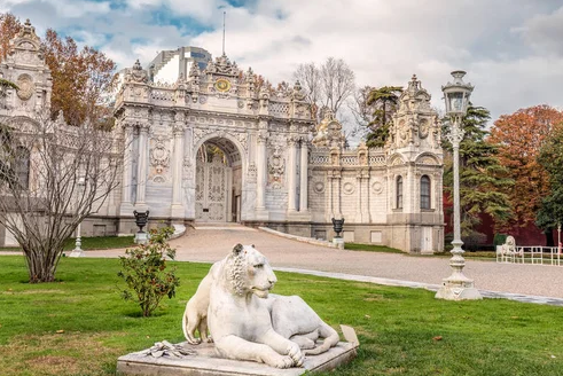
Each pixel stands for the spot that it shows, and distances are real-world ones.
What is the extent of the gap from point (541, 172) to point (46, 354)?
39.7m

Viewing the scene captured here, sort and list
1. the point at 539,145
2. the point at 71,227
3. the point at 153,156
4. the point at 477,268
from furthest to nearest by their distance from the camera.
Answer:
the point at 539,145 → the point at 153,156 → the point at 477,268 → the point at 71,227

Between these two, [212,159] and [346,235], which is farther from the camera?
[212,159]

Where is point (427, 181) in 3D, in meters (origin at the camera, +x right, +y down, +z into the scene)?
(8.60, -0.38, 34.13)

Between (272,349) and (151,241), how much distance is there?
426 cm

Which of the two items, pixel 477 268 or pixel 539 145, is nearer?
pixel 477 268

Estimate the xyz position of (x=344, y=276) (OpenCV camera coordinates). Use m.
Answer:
(1.74, 2.46, 15.91)

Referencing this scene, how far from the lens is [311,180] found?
36639mm

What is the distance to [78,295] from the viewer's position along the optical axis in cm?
1067

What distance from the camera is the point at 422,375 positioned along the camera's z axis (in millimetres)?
5342

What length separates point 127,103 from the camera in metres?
31.5

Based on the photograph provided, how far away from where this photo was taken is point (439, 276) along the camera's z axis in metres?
17.0

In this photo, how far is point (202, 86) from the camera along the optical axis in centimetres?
3416

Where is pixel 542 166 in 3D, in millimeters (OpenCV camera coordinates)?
(17423, -1420, 38807)

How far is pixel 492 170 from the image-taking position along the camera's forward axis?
3708 centimetres

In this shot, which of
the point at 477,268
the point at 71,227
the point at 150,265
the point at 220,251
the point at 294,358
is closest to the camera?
the point at 294,358

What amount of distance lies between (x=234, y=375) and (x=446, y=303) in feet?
23.3

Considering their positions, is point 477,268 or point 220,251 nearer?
point 477,268

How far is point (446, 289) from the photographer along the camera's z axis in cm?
1168

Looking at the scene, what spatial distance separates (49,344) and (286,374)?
320 centimetres

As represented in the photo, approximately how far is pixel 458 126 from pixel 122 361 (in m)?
9.92

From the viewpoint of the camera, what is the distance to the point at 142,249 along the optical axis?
8.71 m

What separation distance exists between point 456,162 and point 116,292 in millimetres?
7573
